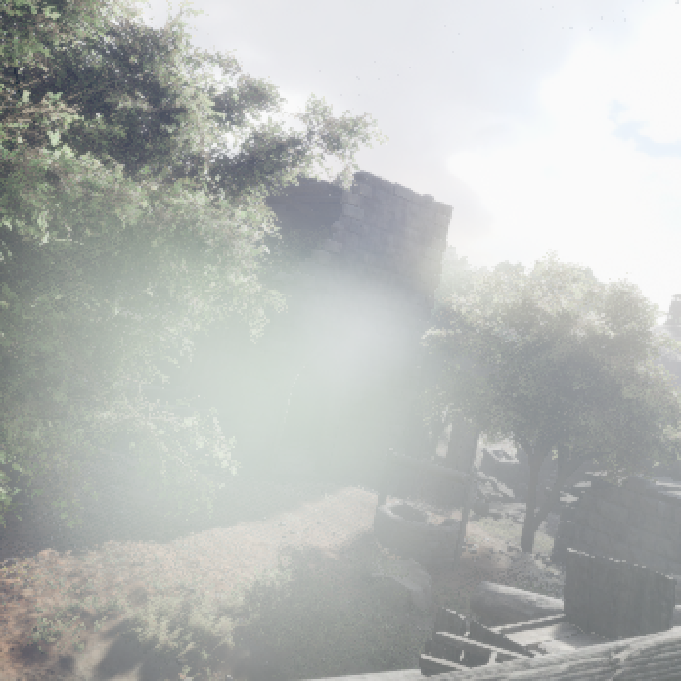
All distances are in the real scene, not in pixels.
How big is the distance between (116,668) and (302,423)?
18.4 metres

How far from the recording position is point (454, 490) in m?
25.3

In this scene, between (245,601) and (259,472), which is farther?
(259,472)

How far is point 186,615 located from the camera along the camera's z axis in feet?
29.5

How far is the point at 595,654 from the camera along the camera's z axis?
1771 mm

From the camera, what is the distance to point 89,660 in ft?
26.2

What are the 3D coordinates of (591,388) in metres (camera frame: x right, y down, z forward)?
(6.10, 1.15, 14.55)

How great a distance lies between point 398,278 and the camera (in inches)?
828

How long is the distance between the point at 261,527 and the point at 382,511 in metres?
2.83

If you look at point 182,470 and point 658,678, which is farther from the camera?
point 182,470

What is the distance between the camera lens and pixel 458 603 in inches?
468

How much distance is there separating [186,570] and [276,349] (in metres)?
9.44

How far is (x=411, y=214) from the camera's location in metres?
21.0

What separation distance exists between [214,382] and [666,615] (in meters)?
17.5

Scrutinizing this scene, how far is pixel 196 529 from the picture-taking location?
1159 centimetres

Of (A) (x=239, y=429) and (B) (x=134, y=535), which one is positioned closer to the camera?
(B) (x=134, y=535)

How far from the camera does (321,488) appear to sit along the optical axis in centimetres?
1695

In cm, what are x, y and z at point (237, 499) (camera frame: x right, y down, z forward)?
(-210, 339, 1416)

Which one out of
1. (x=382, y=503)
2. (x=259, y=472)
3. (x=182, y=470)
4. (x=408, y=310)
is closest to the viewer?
(x=182, y=470)

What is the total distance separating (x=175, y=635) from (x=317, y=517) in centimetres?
634

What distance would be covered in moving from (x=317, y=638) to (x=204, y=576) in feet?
6.74

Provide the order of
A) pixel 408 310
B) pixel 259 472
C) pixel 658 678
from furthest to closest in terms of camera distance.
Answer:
pixel 408 310 → pixel 259 472 → pixel 658 678

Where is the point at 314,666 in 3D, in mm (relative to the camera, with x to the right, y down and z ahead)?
(-286, 4395, 8966)
